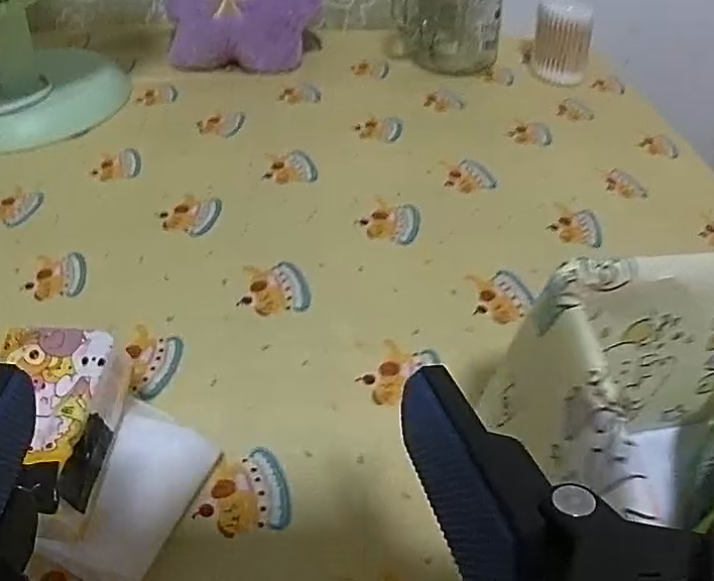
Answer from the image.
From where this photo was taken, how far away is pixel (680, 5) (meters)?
0.615 meters
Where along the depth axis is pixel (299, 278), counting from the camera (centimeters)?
31.7 centimeters
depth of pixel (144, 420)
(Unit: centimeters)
21.2 centimeters
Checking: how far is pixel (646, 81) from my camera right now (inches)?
26.8 inches
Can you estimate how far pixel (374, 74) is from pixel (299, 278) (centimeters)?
27.4 centimeters
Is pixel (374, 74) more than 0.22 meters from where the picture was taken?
yep
